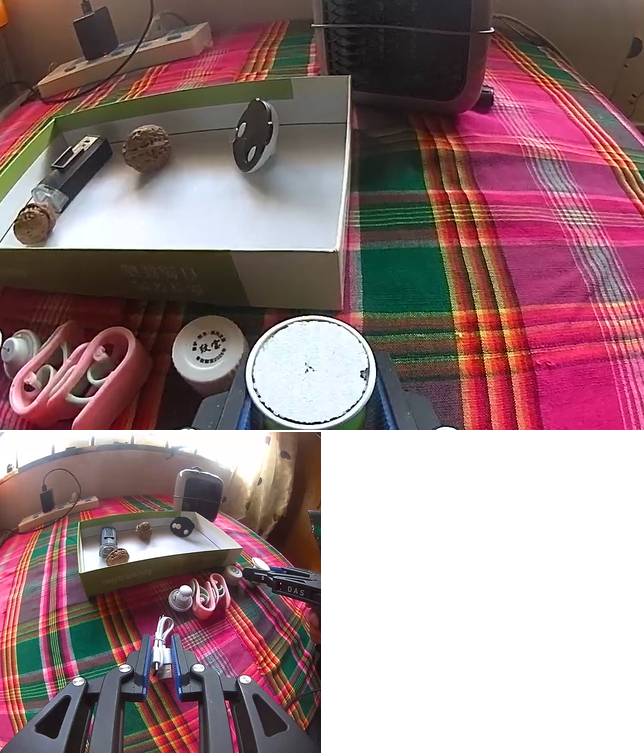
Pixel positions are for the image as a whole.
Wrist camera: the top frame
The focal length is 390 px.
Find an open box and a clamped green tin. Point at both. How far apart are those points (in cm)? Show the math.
Open box: pixel (163, 265), depth ≈ 14.4 cm
Clamped green tin: pixel (312, 385), depth ≈ 9.5 cm
Offset in the image plane ≈ 6.5 cm
Depth offset = 14.4 - 9.5 = 4.9 cm
Distance = sqrt(offset in the image plane^2 + depth offset^2) = sqrt(6.5^2 + 4.9^2) = 8.1 cm
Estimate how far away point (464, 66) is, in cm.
20.4
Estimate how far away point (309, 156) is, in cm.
22.2
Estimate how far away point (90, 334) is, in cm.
15.7
